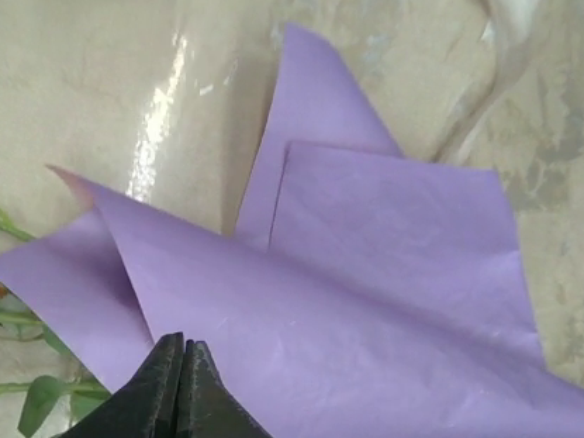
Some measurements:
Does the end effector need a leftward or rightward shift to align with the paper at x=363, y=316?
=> right
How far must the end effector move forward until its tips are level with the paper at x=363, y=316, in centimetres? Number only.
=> 7.9
